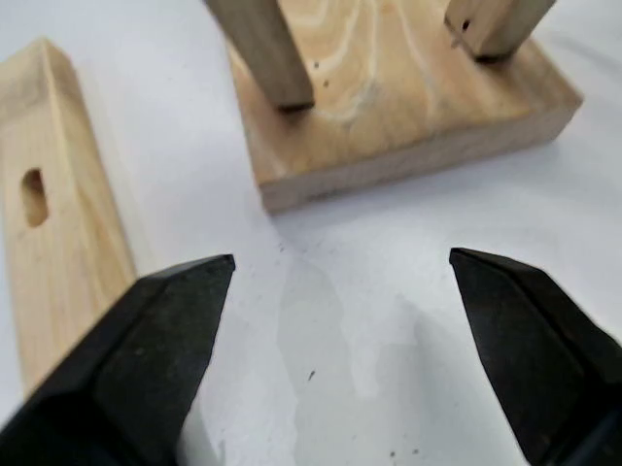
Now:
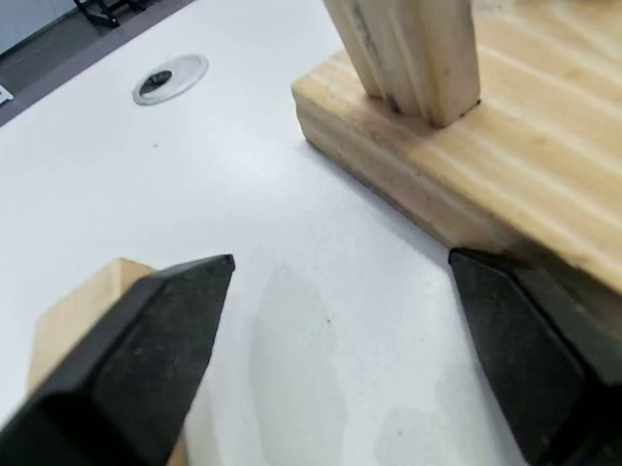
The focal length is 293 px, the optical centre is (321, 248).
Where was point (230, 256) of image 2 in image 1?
on the gripper
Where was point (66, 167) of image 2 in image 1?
out of view
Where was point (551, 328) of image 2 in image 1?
on the gripper
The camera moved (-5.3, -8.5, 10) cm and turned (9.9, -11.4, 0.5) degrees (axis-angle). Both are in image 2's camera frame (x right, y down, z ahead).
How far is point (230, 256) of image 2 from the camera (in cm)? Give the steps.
Same point in image 1: it moves with the camera, so can't triangulate
Depth ≈ 9.1 cm
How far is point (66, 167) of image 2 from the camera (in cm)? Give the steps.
Same point in image 1: out of view, so can't triangulate
Depth ≈ 19.5 cm
